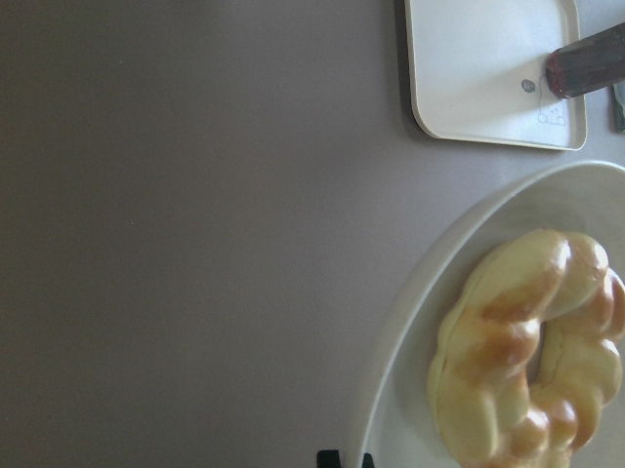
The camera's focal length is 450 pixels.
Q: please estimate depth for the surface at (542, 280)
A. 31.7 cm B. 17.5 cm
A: B
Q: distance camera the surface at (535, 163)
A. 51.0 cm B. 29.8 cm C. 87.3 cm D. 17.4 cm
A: A
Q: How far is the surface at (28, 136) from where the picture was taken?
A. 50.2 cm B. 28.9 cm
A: B
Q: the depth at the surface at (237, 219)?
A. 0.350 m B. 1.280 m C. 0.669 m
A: A
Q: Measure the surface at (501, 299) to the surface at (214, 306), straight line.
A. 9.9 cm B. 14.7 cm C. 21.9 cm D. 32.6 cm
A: C
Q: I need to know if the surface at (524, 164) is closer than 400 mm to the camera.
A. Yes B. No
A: B
